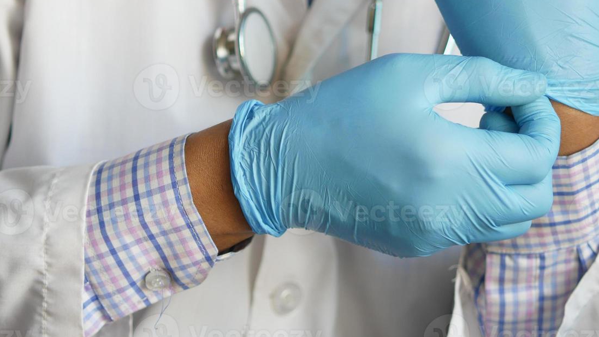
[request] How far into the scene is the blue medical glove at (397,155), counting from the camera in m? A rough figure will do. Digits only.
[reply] 0.42
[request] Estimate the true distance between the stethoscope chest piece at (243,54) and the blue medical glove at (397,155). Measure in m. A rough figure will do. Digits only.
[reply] 0.13
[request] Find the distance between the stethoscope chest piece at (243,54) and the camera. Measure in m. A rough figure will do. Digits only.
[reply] 0.50
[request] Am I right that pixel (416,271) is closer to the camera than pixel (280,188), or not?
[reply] No.
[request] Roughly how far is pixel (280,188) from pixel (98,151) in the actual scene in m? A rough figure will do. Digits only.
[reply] 0.17
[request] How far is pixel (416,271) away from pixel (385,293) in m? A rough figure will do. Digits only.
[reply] 0.03
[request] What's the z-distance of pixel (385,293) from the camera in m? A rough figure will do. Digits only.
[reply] 0.55
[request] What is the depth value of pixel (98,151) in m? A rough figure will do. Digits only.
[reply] 0.55
